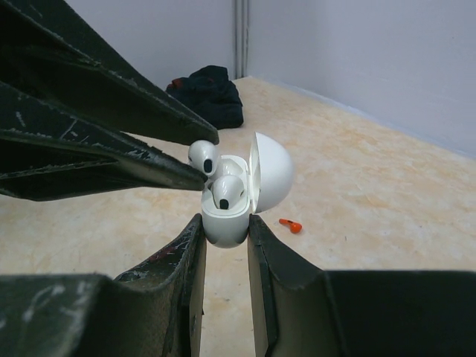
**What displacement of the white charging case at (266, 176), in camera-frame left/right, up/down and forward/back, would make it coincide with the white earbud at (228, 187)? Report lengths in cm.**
left: 1.5 cm, down: 0.4 cm, forward: 0.7 cm

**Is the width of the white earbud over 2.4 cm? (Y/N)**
N

